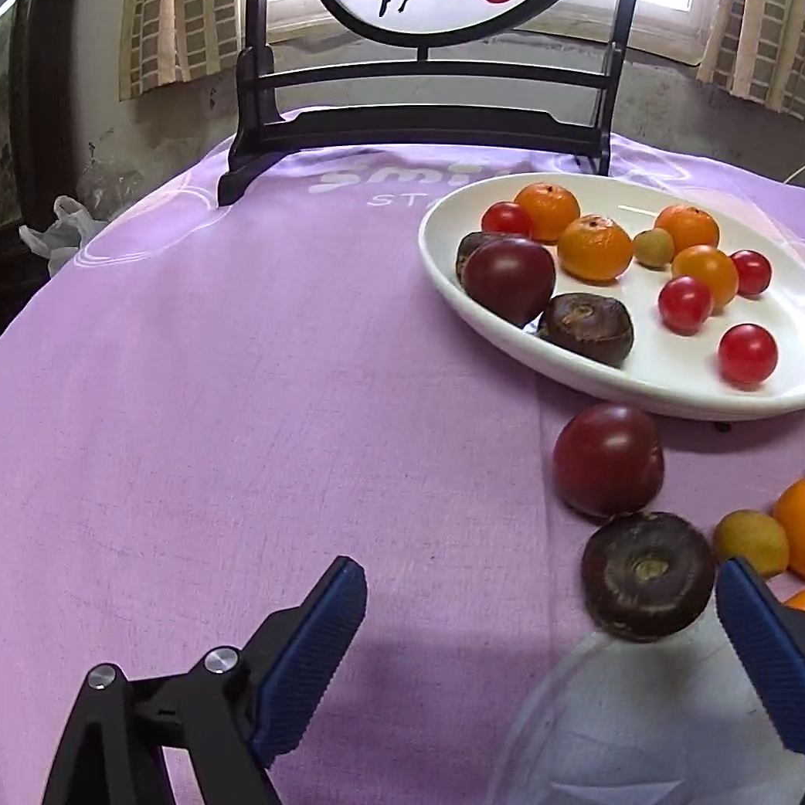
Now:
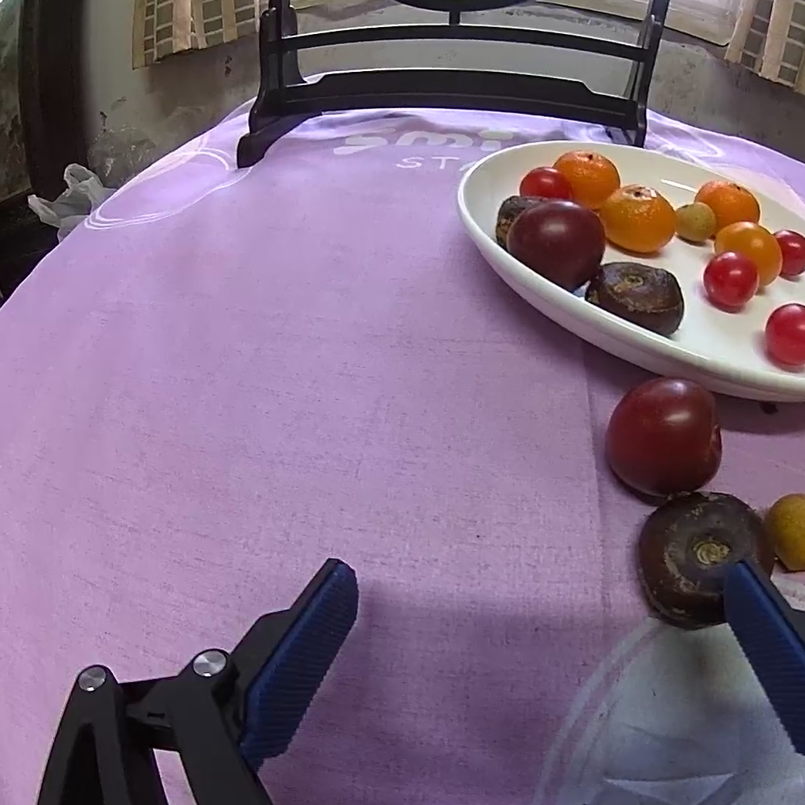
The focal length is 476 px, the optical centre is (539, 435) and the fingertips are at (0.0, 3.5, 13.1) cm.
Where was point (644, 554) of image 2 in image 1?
[586, 572]
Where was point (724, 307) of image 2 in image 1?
[679, 330]
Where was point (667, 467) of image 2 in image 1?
[608, 489]
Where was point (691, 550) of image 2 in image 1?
[630, 567]
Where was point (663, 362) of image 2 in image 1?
[609, 389]
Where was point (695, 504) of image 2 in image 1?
[635, 523]
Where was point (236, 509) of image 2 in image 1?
[214, 534]
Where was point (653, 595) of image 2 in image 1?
[595, 610]
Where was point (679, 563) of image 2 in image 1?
[618, 580]
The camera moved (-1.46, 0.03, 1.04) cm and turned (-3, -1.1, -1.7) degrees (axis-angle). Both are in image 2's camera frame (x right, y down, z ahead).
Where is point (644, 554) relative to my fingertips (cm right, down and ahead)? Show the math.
Same point in image 1: (586, 572)
Lens distortion: small
With the camera's turn undone = (586, 572) rotated by (3, 1.1, 1.7) degrees = (591, 547)
Disparity in x = 591 − 644 = -53 px
Pixels from centre = 591 − 539 = 52 px
Depth = (focal length × move right − pixels from centre × move ahead) ÷ disparity = (476 × (-1.46) − 52 × 1.04) ÷ (-53) = (-694.96 − 54.08) ÷ (-53) = -749.04 ÷ (-53) = 14.1 cm
Right of the camera ≈ 3.2 cm
Down from the camera ≈ 3.7 cm
Offset = (right, down, depth) − fingertips = (3.2, 3.7, 14.1) − (0.0, 3.5, 13.1) = (3.2, 0.2, 1.0) cm
Between the fingers? maybe
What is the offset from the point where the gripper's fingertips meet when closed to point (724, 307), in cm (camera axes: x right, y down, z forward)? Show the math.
Same point in image 1: (679, 330)
Lens distortion: too large to triangulate
Estimated depth ≈ 23.0 cm
Right of the camera ≈ 9.7 cm
Down from the camera ≈ -6.8 cm
Offset = (right, down, depth) − fingertips = (9.7, -6.8, 23.0) − (0.0, 3.5, 13.1) = (9.7, -10.3, 9.9) cm
Between the fingers? no
